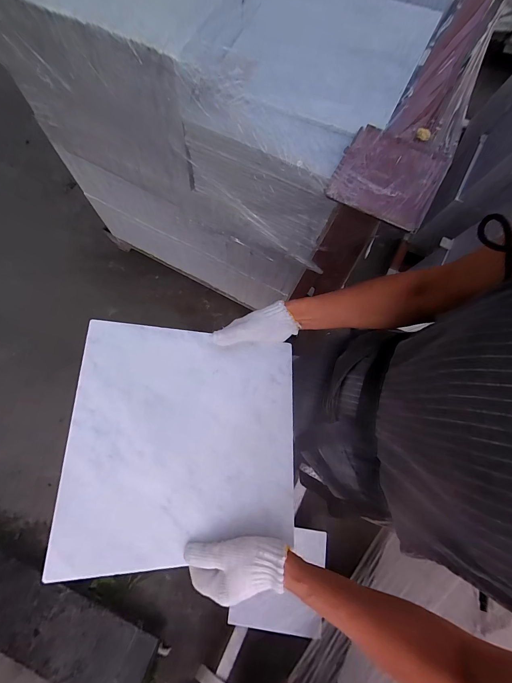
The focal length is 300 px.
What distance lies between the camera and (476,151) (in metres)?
1.040

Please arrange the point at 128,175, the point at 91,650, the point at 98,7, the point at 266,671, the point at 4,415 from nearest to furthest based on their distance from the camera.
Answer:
the point at 98,7
the point at 128,175
the point at 266,671
the point at 91,650
the point at 4,415

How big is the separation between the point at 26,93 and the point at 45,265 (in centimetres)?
95.1

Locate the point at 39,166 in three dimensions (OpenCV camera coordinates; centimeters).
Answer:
(-128.1, -103.9, 176.5)

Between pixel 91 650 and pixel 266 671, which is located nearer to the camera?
pixel 266 671

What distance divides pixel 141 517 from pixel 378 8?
923 mm

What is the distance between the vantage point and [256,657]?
103.1 cm

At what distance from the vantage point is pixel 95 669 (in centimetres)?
112.1

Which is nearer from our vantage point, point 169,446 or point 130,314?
point 169,446

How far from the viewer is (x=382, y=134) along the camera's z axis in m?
0.451

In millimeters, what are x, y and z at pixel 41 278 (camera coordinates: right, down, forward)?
(-1051, -309, 1464)

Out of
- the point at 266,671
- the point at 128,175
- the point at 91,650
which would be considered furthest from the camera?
the point at 91,650

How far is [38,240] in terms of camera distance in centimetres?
152.2

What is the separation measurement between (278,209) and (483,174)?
0.755 meters

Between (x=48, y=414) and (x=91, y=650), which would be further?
(x=48, y=414)

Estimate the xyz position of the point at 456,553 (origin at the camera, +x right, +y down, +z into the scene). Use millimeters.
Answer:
(151, 159, 228)

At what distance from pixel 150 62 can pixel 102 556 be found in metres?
0.682

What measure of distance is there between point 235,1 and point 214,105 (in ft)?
0.578

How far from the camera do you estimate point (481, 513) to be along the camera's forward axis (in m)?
0.200

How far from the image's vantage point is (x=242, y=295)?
1191mm

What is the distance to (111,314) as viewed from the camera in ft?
4.949

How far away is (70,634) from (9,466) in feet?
2.364

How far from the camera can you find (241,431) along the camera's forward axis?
44.7cm
